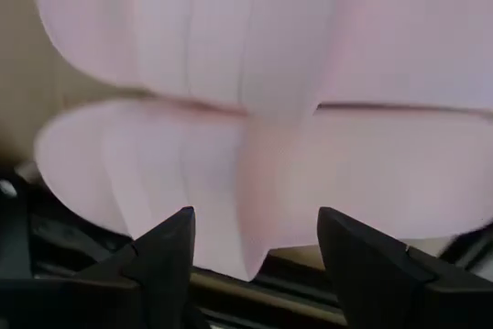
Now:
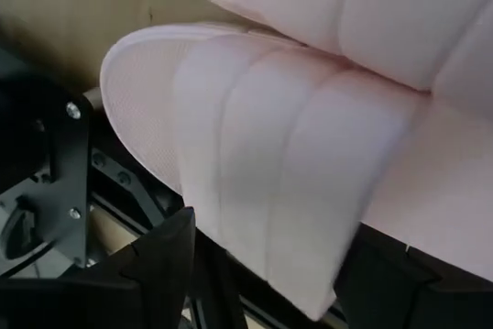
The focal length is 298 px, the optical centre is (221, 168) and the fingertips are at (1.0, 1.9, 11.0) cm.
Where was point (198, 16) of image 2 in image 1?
[100, 94]
